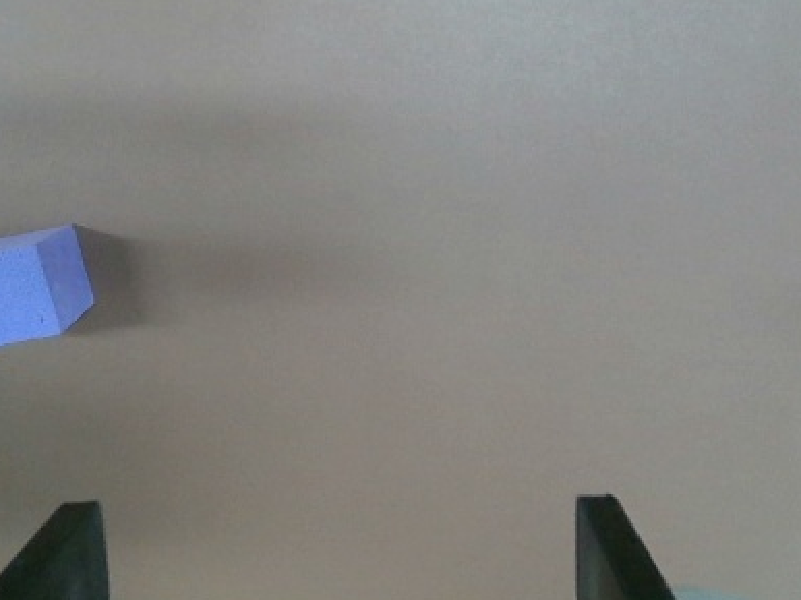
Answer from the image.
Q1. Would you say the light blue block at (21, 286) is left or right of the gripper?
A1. left

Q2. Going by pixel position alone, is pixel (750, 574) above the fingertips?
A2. no

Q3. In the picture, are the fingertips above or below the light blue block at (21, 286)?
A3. below

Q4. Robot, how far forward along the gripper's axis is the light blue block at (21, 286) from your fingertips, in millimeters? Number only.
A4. 330

